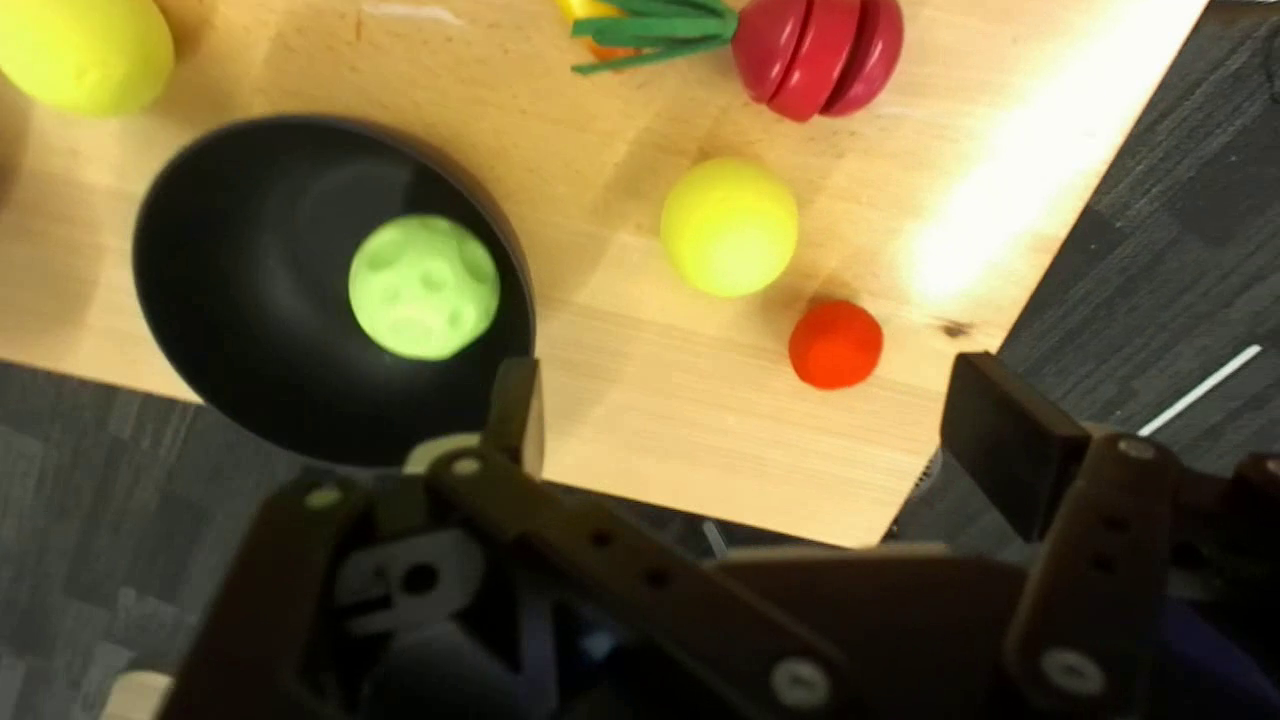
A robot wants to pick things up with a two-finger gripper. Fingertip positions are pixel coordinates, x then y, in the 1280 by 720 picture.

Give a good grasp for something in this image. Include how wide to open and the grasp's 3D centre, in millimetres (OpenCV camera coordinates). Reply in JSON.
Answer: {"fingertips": [[767, 350], [896, 307]], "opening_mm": 66, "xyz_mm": [94, -17, 368]}

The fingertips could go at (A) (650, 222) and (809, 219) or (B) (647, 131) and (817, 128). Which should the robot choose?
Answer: A

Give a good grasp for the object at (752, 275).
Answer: [[639, 234], [820, 203]]

